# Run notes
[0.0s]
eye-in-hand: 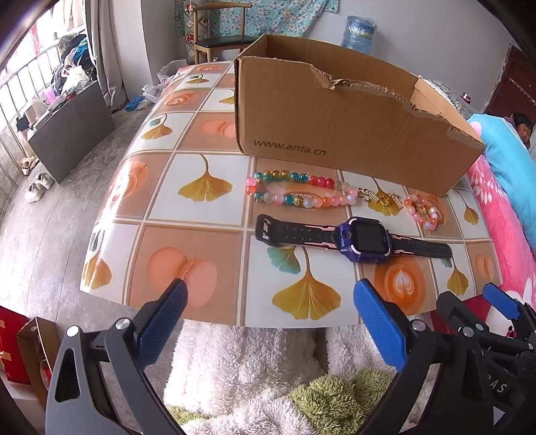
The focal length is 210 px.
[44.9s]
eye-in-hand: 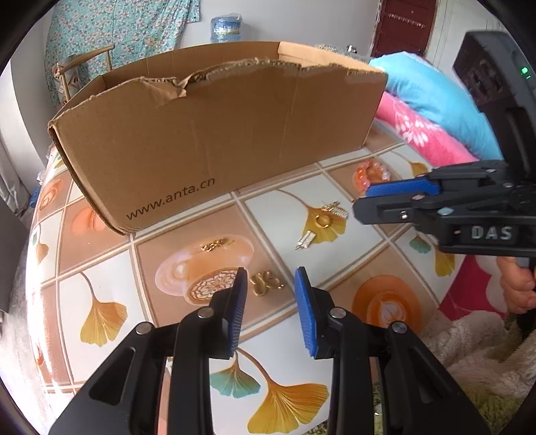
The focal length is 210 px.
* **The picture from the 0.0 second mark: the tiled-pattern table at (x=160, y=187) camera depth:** 20.5 centimeters
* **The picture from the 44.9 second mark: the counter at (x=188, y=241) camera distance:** 15.1 centimeters
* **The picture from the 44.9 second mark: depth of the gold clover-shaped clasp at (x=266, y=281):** 13.8 centimeters
